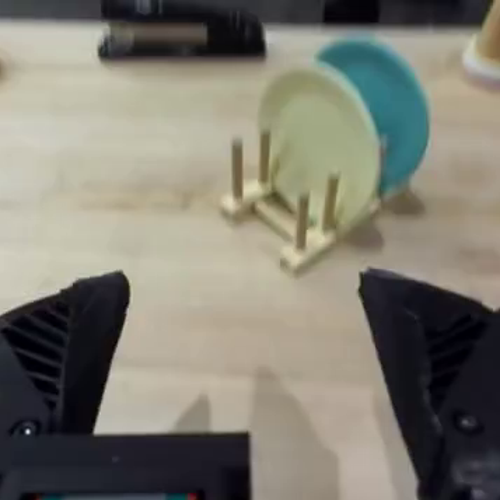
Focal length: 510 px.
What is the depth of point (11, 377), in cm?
12.4
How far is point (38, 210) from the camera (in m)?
0.412
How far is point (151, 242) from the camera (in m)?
0.385
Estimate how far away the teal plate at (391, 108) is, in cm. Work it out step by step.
Real span ≈ 9.8 cm
Opposite edges: (354, 39), (415, 170)
Span in pixels = √((415 − 354)² + (170 − 39)²) = 145 px
Distance from the camera = focal length × real span ÷ span in pixels = 510 × 9.8 ÷ 145 = 34.5 cm
